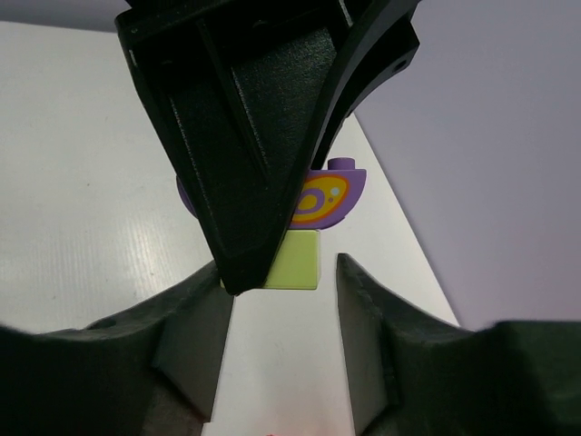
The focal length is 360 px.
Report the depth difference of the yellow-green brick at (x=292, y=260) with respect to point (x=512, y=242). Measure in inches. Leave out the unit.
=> -14.8
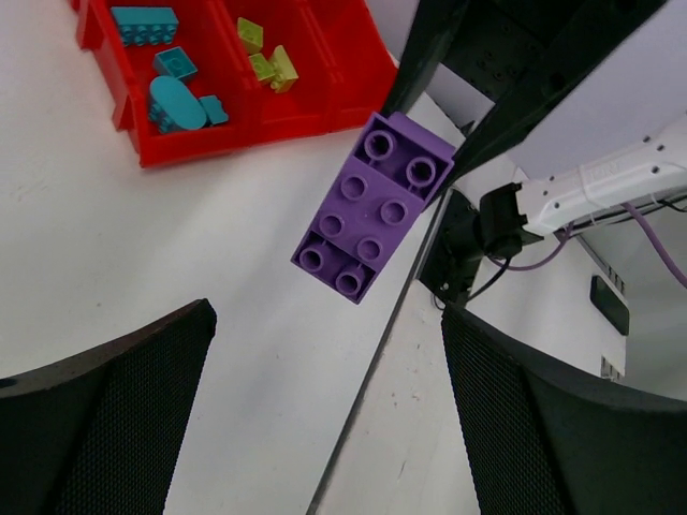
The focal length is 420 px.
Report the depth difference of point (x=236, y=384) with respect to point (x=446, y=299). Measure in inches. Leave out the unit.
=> -7.8
